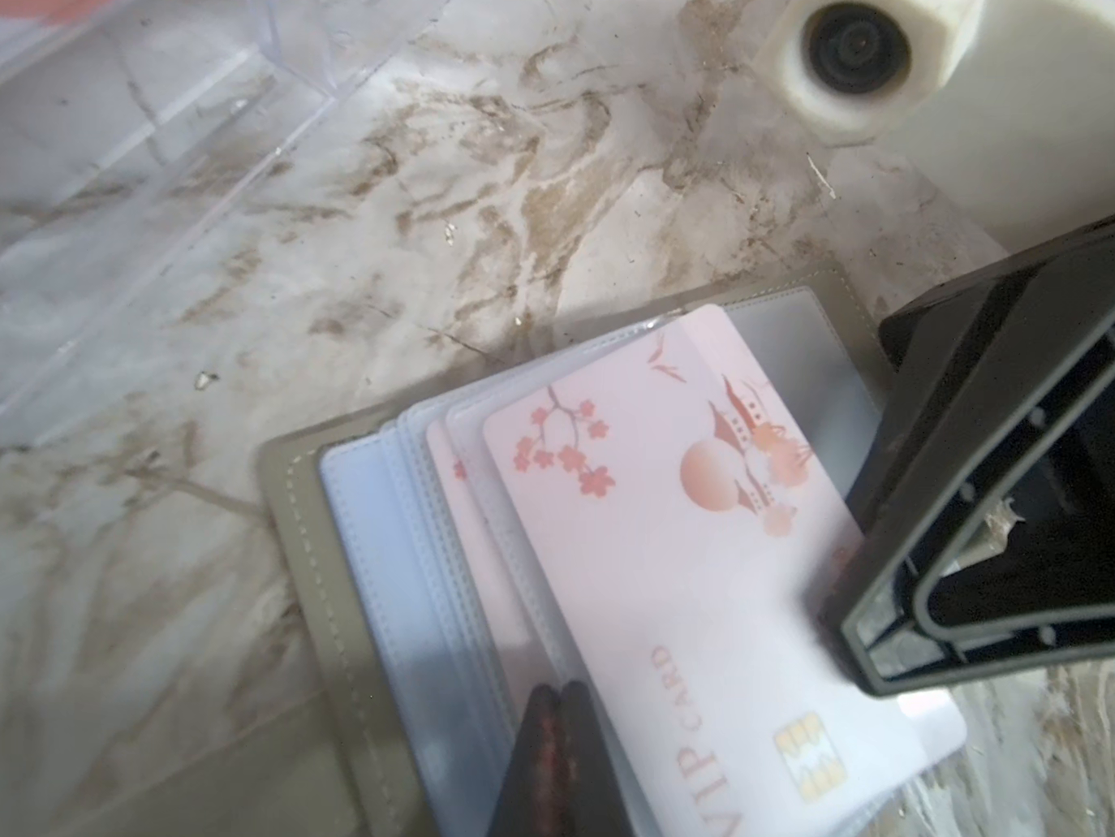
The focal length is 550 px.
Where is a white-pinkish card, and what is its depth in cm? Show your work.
Position in the image: (684, 517)
Edge pixels: (584, 660), (858, 534)
Size in pixels = √((858 - 584)² + (660 - 534)²) = 302 px
Physical size ≈ 5.3 cm
Depth = focal length × physical size / size in pixels = 550 × 5.3 / 302 = 9.7 cm
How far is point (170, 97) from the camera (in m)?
0.123
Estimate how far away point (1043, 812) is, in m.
0.139
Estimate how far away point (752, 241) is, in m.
0.175
